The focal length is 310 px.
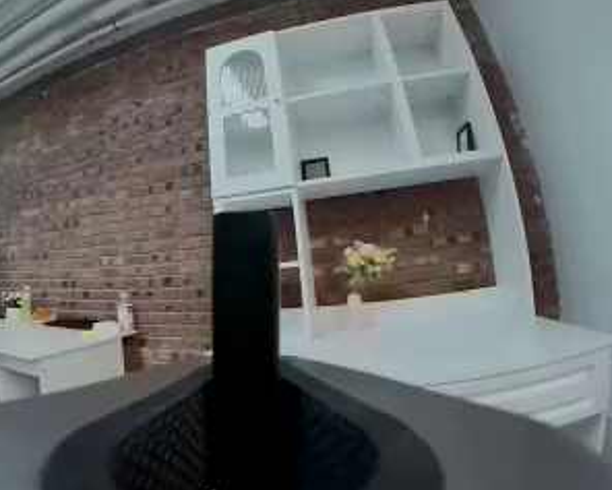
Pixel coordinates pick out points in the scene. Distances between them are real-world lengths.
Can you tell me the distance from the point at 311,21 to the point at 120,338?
1819mm

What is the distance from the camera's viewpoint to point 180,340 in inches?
53.26

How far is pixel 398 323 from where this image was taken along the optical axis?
1.132m

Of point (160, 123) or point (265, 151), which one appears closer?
point (265, 151)

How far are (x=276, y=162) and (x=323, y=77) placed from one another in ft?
1.729

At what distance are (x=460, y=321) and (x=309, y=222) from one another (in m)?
0.677

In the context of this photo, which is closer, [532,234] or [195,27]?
[532,234]

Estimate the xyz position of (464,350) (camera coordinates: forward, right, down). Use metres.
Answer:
(0.739, 0.386, 0.260)

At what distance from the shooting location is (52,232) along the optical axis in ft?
4.869

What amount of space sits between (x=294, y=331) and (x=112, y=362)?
2.676 feet

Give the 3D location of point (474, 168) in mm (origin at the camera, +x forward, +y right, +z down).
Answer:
(1035, 596, -250)

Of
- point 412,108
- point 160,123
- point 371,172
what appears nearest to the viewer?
point 371,172

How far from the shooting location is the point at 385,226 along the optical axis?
4.176ft

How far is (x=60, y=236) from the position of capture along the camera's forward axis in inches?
58.03

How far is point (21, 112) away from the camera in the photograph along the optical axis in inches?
63.40

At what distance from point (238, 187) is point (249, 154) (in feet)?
0.407

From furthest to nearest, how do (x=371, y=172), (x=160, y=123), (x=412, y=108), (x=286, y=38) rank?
(x=160, y=123)
(x=412, y=108)
(x=286, y=38)
(x=371, y=172)

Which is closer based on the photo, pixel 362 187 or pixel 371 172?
pixel 371 172

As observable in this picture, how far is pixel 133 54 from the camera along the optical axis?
4.905ft

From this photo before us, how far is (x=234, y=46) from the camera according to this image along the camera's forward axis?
1056mm

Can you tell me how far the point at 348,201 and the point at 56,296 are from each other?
167.7 centimetres

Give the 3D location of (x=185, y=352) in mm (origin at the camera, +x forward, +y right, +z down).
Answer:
(1348, -538, 509)

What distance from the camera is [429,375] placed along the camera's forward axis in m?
0.628
